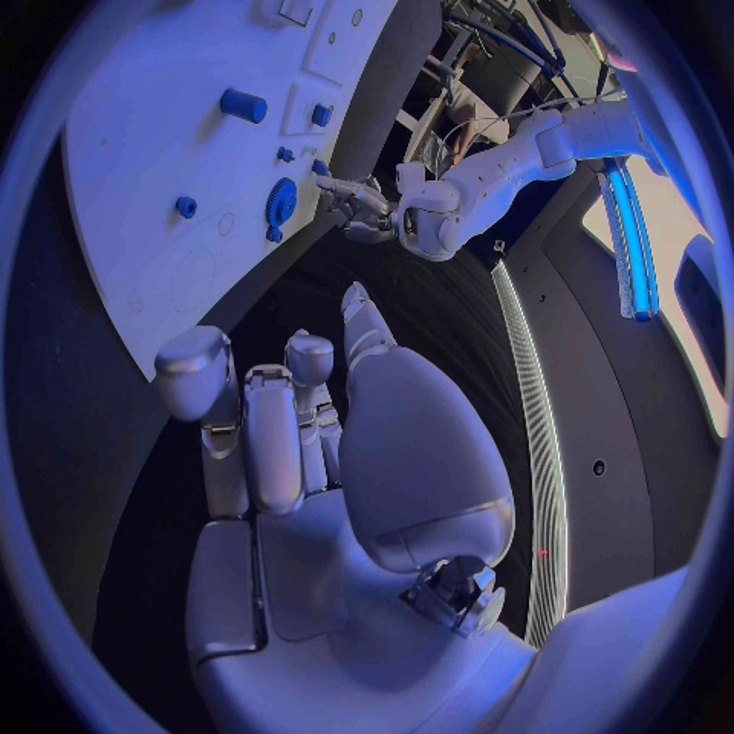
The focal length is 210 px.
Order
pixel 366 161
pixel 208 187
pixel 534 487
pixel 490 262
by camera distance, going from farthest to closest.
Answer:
pixel 490 262 → pixel 534 487 → pixel 366 161 → pixel 208 187

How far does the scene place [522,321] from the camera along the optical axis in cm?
174.6

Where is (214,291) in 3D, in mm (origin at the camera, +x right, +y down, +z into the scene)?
(-183, -76, 216)

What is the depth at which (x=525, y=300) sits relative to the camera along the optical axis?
1844mm

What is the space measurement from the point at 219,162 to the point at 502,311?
2.602 metres

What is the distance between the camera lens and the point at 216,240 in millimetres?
176

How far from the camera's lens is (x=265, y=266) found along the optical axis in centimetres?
32.7

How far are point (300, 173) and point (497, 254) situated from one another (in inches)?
128.11

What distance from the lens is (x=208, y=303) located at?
0.704ft

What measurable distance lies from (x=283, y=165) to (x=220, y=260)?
0.420ft

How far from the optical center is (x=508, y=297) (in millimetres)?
2090

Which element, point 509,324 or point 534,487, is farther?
point 509,324

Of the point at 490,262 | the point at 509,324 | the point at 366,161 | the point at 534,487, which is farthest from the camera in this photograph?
the point at 490,262

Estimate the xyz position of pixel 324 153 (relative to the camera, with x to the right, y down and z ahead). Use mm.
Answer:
(-61, -292, 280)

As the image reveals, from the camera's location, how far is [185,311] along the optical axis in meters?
0.178

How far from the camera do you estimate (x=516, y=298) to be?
6.488 ft

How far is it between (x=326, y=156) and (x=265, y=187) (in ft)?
0.512

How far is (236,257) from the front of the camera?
0.227 meters

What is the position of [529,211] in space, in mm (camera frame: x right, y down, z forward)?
(2435, -1784, 2056)

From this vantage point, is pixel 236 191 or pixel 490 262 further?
pixel 490 262

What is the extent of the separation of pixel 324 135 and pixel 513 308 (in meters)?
2.488

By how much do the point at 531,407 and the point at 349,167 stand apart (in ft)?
5.291

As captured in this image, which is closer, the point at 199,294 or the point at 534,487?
the point at 199,294
